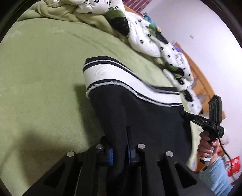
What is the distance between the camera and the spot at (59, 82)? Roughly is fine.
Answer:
13 cm
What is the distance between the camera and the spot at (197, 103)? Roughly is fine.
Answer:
78 cm
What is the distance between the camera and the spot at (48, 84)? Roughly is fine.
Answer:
12 cm
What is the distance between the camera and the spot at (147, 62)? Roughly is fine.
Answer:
52 cm
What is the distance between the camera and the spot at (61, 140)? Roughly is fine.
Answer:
10 cm
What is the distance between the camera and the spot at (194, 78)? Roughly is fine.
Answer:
92 cm
